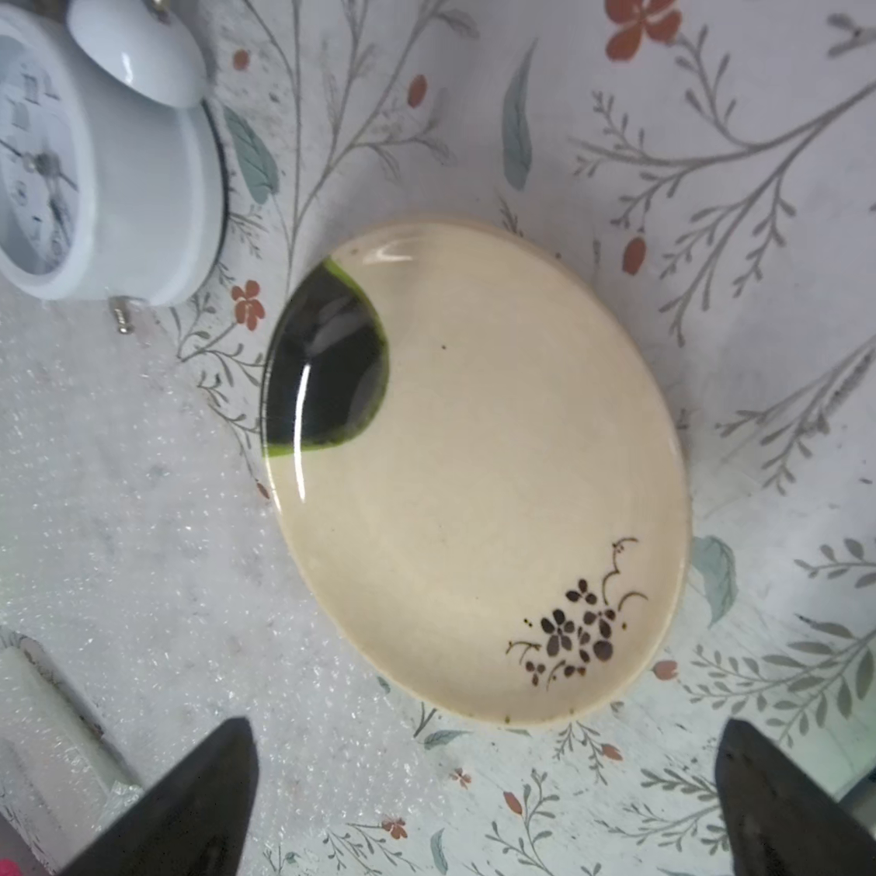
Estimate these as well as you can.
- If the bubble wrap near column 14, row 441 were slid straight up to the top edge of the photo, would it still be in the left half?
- Yes
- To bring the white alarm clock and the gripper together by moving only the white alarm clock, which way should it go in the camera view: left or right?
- Right
